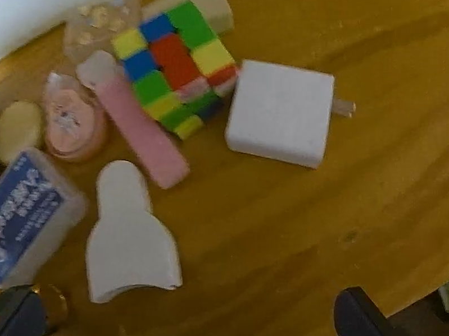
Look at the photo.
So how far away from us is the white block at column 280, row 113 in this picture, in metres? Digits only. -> 0.194
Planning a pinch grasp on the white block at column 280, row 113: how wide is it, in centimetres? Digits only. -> 5.8
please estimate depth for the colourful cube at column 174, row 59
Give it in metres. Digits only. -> 0.186
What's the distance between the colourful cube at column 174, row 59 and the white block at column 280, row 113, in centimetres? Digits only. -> 6.9
